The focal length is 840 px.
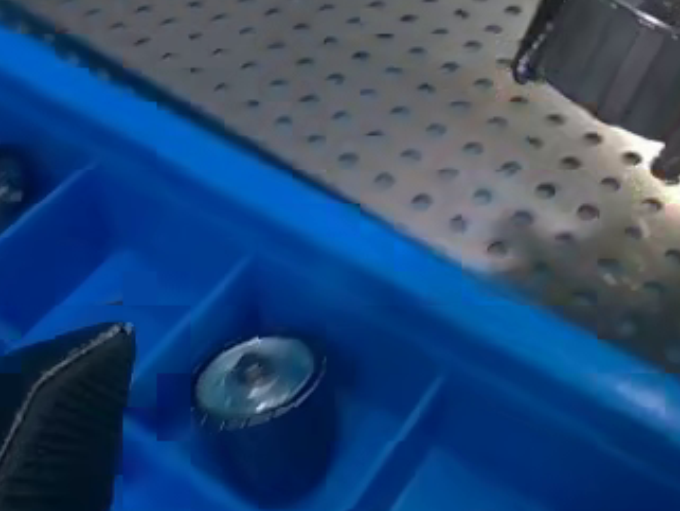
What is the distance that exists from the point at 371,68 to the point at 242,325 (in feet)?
0.462

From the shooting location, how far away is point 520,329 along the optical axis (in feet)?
0.556

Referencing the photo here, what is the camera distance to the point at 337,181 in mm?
277

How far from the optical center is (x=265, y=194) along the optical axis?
19.5cm

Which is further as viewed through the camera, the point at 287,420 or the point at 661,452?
the point at 287,420

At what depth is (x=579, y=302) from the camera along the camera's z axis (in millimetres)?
241

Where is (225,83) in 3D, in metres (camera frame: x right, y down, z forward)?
(-0.042, -0.064, 0.311)

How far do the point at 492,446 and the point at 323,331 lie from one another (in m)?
0.048

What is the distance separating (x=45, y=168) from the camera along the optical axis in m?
0.242

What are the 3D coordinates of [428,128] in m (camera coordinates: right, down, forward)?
(0.031, -0.044, 0.294)

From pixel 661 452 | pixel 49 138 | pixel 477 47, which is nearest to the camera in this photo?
pixel 661 452

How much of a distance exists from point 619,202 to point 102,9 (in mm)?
219

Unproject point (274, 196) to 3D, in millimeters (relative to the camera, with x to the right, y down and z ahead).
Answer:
(-15, -14, 195)

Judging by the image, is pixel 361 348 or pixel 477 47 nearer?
pixel 361 348

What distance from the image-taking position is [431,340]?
18.1cm

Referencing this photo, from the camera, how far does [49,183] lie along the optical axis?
0.244 meters

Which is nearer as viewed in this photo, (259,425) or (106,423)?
(106,423)

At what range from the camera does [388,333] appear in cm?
18.8

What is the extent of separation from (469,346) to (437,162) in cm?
11.9

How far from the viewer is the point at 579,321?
0.236 metres

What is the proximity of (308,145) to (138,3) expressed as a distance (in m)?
0.114

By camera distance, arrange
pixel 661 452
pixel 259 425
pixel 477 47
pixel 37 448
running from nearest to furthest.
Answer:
pixel 37 448 → pixel 661 452 → pixel 259 425 → pixel 477 47

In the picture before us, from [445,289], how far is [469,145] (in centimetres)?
12.2
